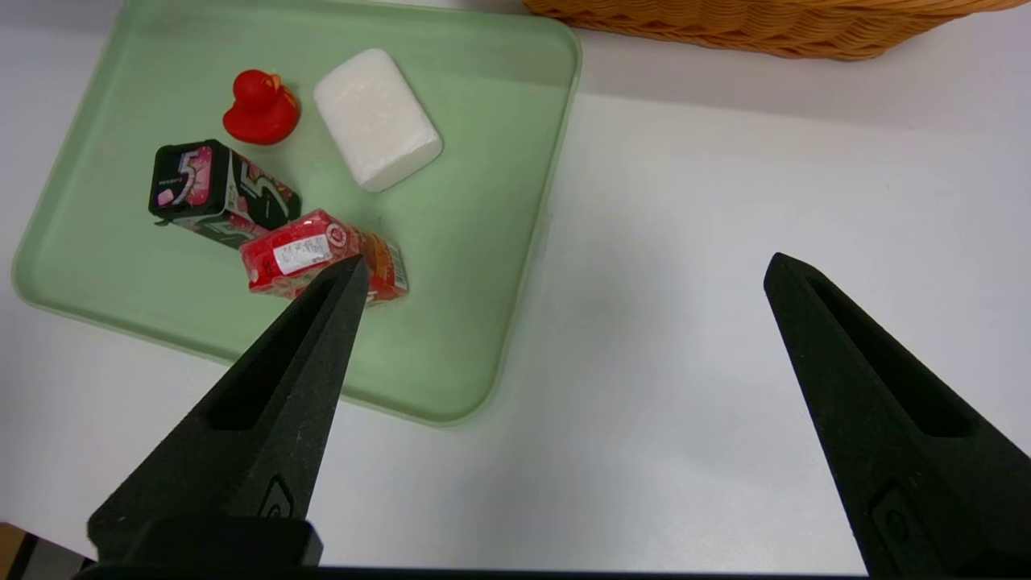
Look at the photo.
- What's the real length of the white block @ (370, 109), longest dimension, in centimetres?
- ~8.8 centimetres.
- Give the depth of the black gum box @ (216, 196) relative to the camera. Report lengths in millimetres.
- ~279 millimetres.
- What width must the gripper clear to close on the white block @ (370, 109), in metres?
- ~0.059 metres.
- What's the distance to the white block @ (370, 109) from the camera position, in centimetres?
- ~33.3 centimetres.
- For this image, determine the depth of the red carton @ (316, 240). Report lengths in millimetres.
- ~244 millimetres.
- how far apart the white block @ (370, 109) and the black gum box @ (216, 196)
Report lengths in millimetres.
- ~108 millimetres.
